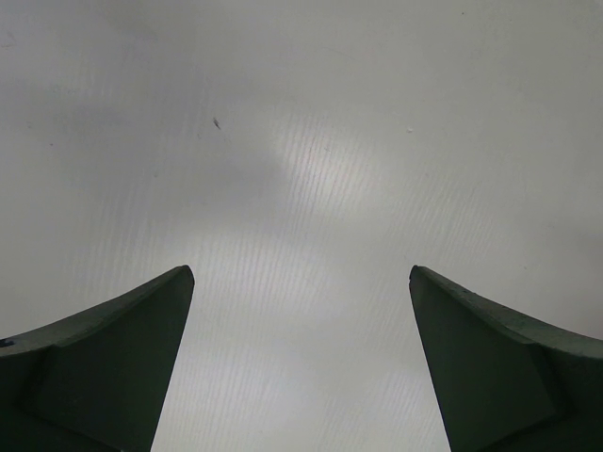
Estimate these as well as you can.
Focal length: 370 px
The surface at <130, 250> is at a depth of 24.6 cm.
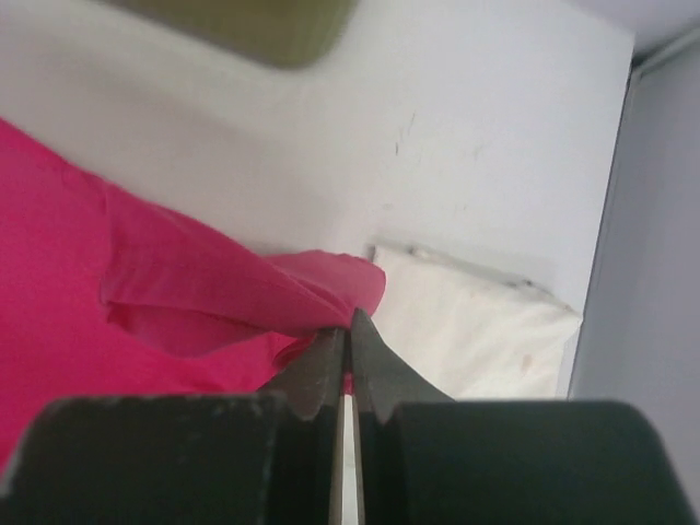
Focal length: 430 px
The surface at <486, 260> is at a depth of 50.5 cm.
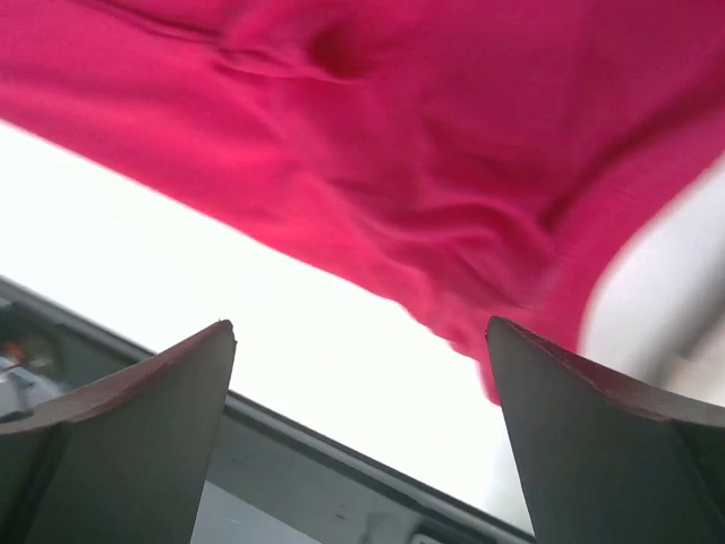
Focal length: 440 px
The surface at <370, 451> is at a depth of 35.4 cm.
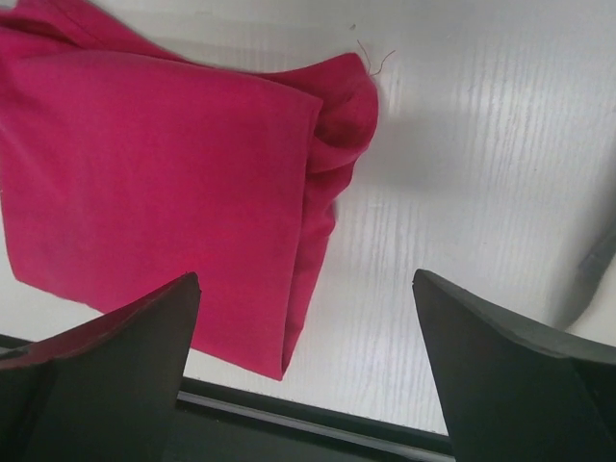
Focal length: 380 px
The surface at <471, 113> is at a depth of 20.3 cm.
